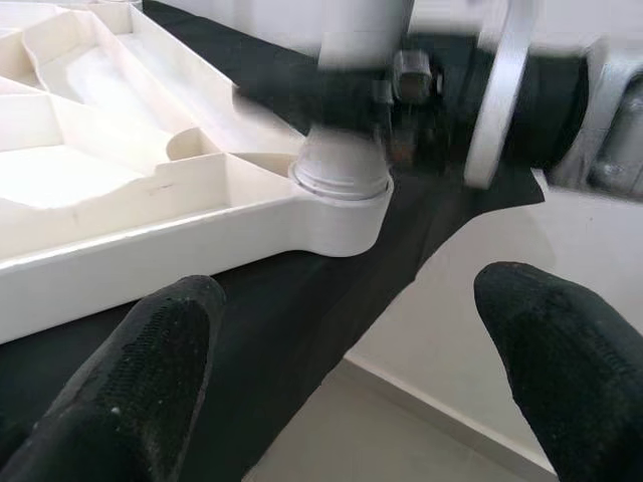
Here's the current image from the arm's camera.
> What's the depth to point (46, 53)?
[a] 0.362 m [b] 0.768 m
a
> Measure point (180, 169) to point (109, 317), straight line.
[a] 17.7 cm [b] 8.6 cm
b
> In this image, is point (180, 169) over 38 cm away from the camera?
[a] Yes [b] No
b
